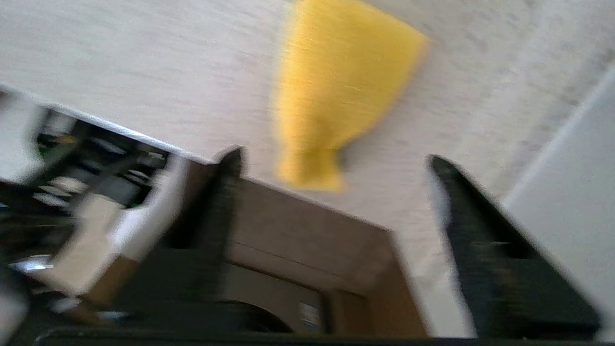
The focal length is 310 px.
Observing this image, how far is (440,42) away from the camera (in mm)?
150

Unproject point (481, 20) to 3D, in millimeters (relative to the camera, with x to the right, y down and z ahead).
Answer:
(83, -72, 146)

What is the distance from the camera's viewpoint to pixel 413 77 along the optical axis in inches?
6.17

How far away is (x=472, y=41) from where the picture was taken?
149 mm

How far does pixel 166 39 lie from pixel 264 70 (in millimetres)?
49

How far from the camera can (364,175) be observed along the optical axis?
17.5 centimetres

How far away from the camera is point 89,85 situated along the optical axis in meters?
0.148

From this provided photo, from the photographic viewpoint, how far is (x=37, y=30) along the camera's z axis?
0.448 ft

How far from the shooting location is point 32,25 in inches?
5.35

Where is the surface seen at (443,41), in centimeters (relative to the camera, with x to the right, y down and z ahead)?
(6.6, -6.4, 15.0)

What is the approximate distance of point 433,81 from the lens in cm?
15.7

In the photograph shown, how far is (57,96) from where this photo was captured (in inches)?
5.85

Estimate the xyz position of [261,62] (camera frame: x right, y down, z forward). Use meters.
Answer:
(-0.024, -0.057, 0.161)
